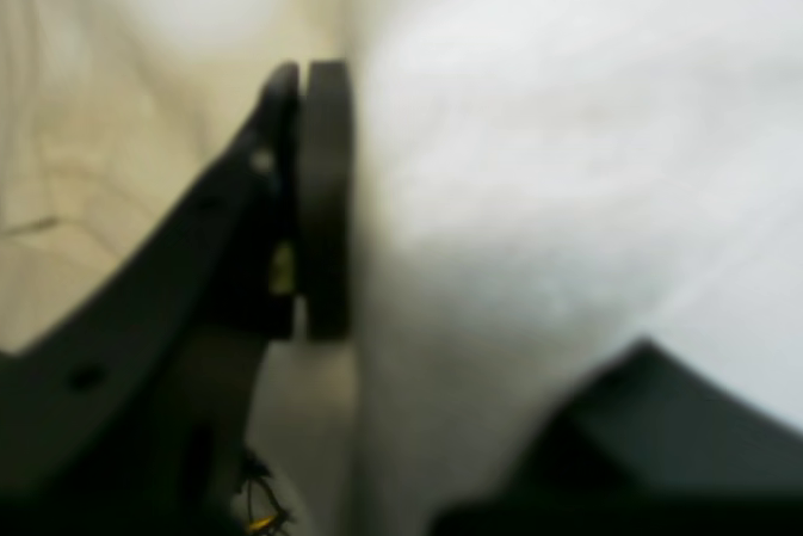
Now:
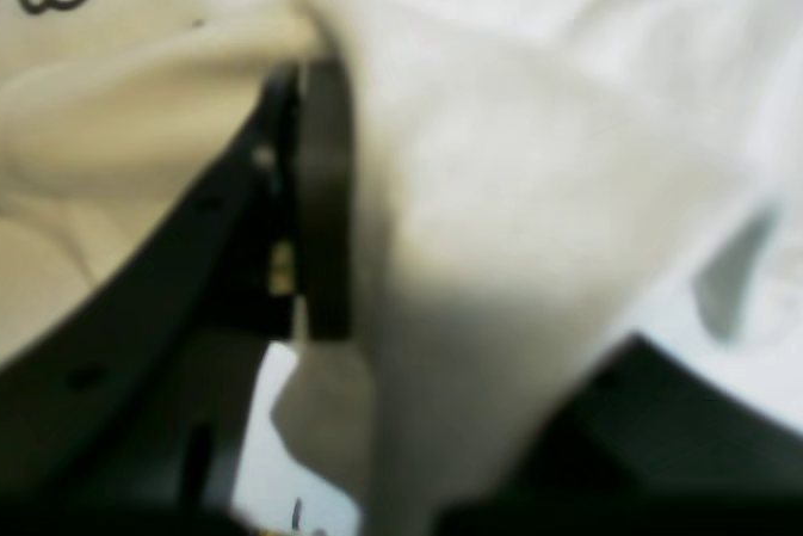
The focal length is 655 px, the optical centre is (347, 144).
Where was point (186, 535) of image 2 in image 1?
on the gripper
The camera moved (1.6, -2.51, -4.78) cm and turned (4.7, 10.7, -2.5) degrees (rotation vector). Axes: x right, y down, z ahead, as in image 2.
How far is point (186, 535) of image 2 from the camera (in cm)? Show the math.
In image 1: it moves with the camera, so can't triangulate
Depth by eye: about 3.8 cm
